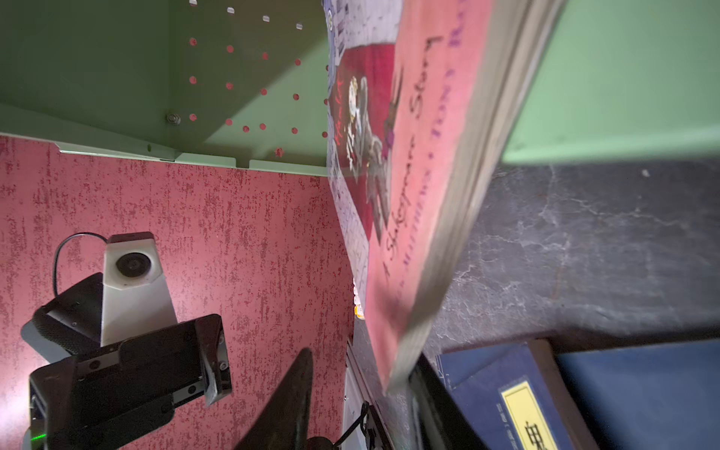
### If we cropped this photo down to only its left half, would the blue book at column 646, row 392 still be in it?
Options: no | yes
no

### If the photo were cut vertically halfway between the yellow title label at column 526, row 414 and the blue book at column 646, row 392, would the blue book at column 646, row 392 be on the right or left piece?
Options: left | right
right

